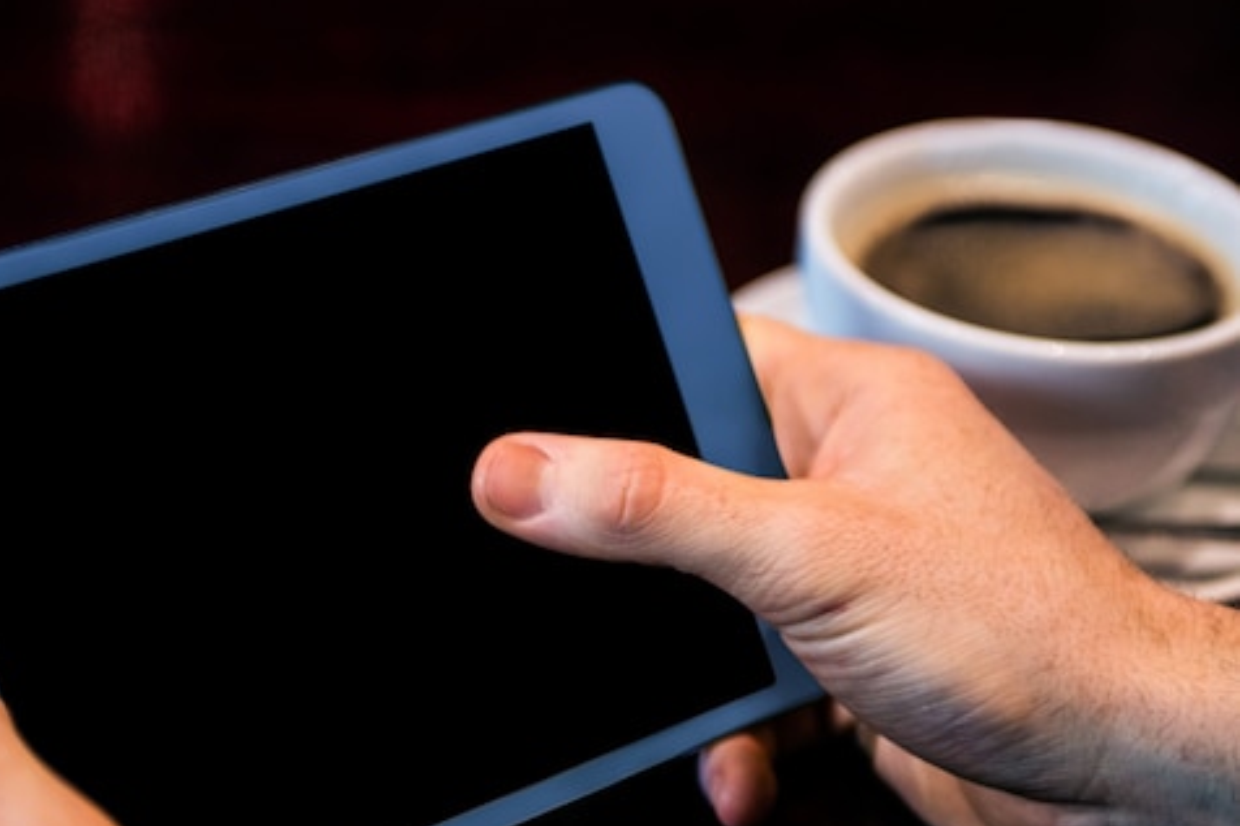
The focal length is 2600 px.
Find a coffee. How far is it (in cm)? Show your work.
Pixel: (1048, 272)
Edge pixels: (868, 251), (1220, 293)
Span in pixels = √((1220 - 868)² + (293 - 251)²) = 354 px
Actual span ≈ 9.1 cm
Distance from the camera = focal length × actual span / span in pixels = 2600 × 9.1 / 354 = 66.8 cm
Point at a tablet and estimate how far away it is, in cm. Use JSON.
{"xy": [308, 498], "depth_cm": 53.0}
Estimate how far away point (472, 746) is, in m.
0.536
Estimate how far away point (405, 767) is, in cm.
52.9
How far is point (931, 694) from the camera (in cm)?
53.8
